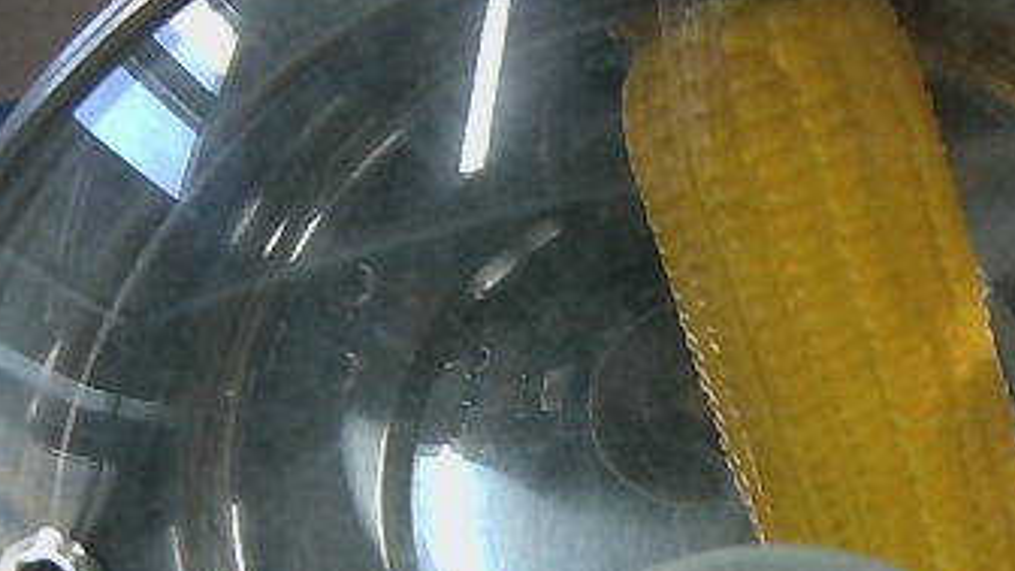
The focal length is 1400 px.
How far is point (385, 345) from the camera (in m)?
0.26
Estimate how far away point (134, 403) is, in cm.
21.3
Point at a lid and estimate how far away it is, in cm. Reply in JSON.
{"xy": [288, 391], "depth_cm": 25.0}
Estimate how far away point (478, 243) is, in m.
0.26
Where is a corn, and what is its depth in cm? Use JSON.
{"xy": [783, 140], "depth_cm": 20.6}
